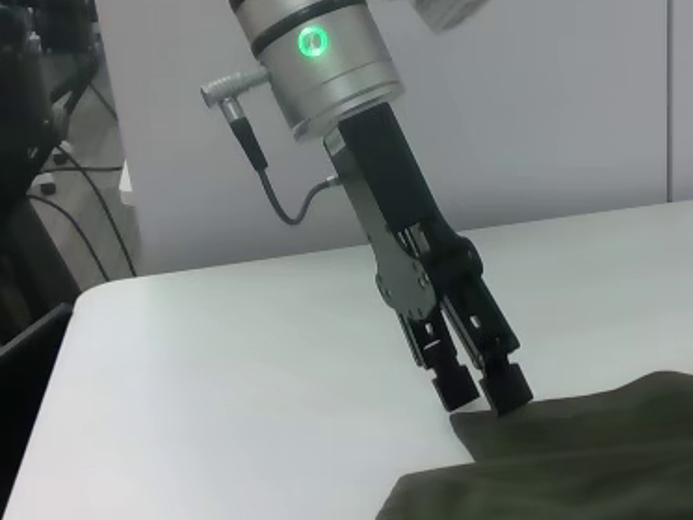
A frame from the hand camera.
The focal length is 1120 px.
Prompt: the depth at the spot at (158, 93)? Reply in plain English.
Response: The range from the camera to the spot at (158, 93) is 31.9 inches.

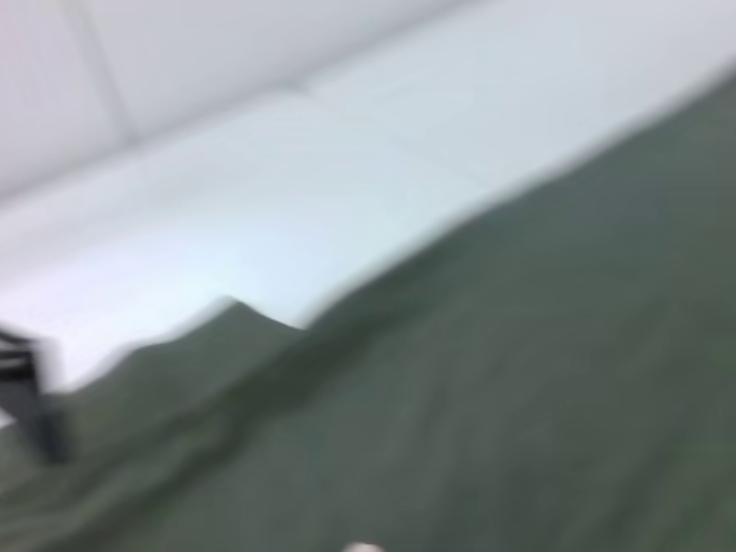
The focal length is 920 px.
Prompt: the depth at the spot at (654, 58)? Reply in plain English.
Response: The range from the camera to the spot at (654, 58) is 30.5 inches.

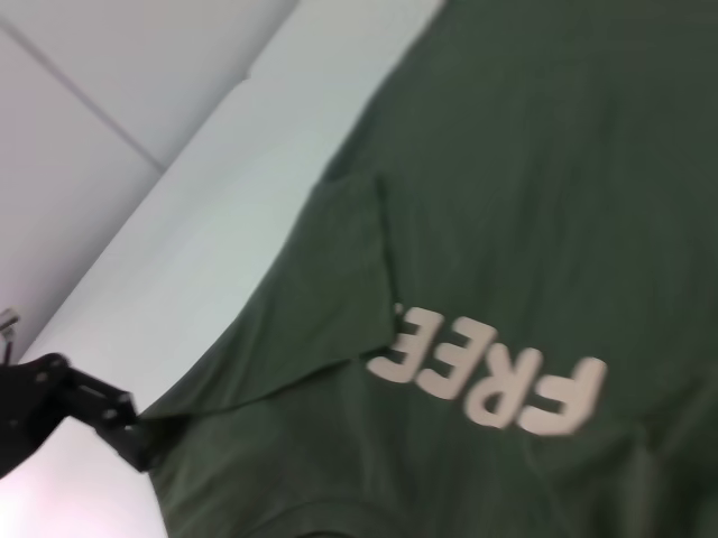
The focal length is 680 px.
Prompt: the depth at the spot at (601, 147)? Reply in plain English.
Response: The range from the camera to the spot at (601, 147) is 17.6 inches.

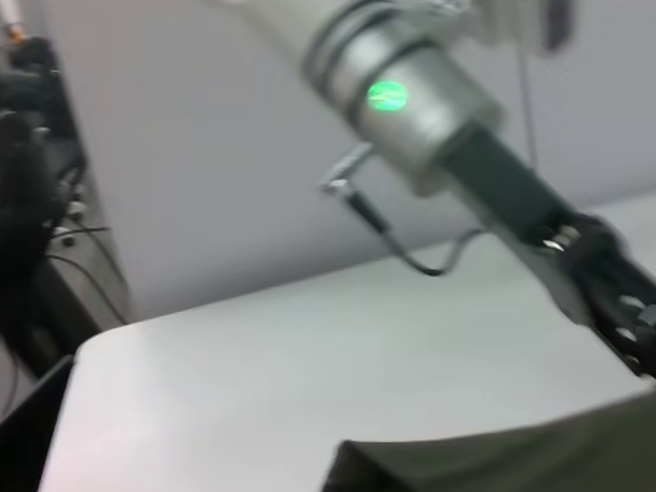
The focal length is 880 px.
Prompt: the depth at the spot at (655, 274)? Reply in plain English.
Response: The range from the camera to the spot at (655, 274) is 26.2 inches.

